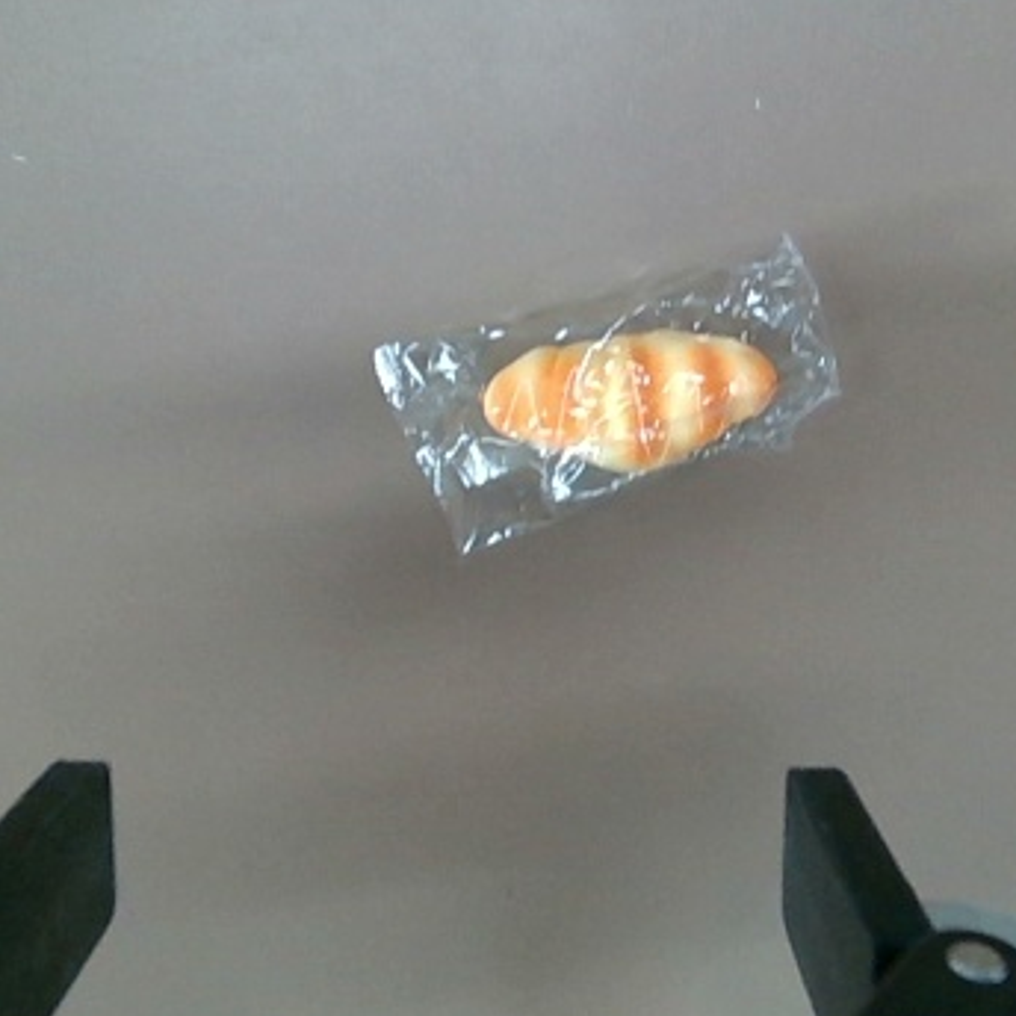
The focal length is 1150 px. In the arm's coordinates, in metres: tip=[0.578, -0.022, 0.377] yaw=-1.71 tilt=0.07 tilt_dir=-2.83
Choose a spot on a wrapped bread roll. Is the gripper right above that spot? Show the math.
Wrapped bread roll: pixel (630, 397)
Going straight down, the gripper lands at: (470, 286)
Offset right in the picture ≈ 0.076 m
Offset up in the picture ≈ -0.054 m
Picture right, in the arm's axes = (cos(yaw), sin(yaw)) = (cos(-1.71), sin(-1.71)) = (-0.139, -0.990)
Picture up, in the arm's axes = (-sin(yaw), cos(yaw)) = (0.990, -0.139)
Move = offset right × picture right + offset up × picture up = 0.076 × (-0.139, -0.990) + (-0.054) × (0.990, -0.139) = (-0.064, -0.068) m
New position = tip + move = (0.578, -0.022) + (-0.064, -0.068) = (0.514, -0.090) m
Length of the move = √((-0.064)² + (-0.068)²) = 0.093 m
Lined up (within 0.02 m)? 0.093 ≥ 0.02, so no
